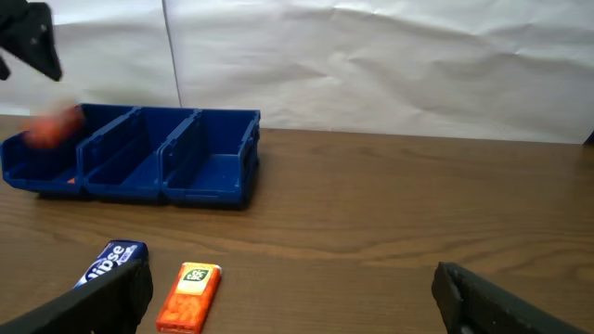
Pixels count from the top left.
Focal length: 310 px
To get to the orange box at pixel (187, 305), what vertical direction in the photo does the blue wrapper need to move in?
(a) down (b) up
(a)
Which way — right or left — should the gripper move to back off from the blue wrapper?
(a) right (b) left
(a)
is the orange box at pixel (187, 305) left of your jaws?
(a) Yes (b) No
(a)
